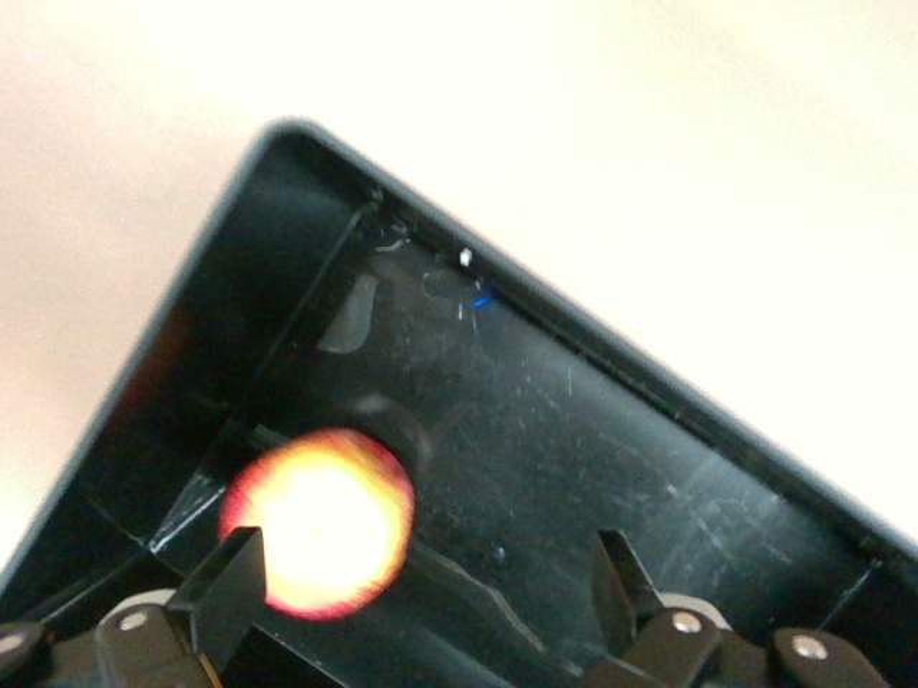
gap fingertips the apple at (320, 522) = 66mm
